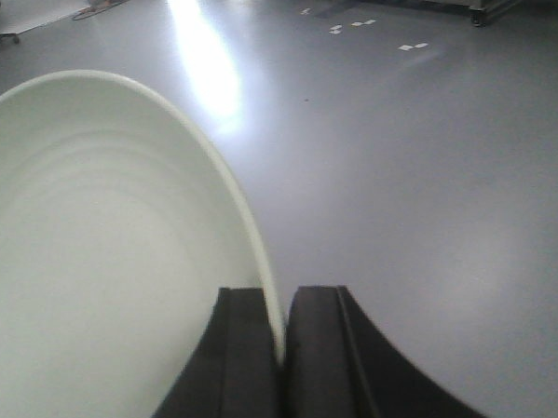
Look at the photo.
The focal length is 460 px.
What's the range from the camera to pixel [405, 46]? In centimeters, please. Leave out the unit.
248.9
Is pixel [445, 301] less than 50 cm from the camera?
No
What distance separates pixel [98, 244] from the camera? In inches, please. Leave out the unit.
6.9
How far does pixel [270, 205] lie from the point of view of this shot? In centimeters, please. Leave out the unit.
170.4
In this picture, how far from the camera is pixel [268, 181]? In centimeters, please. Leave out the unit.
182.4
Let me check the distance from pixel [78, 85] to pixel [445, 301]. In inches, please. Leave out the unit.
47.5
